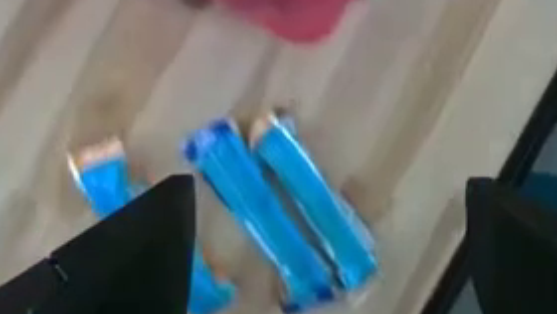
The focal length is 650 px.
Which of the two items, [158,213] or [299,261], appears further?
[299,261]

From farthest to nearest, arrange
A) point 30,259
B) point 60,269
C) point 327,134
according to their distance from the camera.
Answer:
point 327,134, point 30,259, point 60,269

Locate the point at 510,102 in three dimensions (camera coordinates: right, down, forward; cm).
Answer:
(15.6, -3.7, 43.5)

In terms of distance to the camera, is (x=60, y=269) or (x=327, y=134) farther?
(x=327, y=134)

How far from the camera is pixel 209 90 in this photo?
37.9cm

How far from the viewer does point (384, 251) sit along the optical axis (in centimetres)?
43.4

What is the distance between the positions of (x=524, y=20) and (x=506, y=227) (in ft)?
1.224

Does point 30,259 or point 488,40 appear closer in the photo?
point 30,259

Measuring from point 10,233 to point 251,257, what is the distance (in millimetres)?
142

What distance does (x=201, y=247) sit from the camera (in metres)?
0.399

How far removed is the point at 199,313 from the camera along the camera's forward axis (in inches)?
15.41

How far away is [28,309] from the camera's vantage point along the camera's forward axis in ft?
0.211

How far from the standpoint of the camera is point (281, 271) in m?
0.396

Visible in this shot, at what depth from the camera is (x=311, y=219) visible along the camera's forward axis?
39.3 centimetres

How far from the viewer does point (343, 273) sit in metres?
0.406

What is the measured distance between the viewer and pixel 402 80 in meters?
0.411

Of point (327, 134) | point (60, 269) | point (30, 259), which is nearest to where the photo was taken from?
point (60, 269)

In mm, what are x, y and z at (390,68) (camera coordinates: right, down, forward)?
(71, -56, 406)

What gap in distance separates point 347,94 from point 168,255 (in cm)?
32.3

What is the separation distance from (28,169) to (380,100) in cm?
21.5

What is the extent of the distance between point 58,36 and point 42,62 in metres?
0.017

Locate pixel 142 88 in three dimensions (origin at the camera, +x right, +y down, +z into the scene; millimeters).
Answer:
(-79, -40, 368)

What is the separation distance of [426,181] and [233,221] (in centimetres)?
13.1
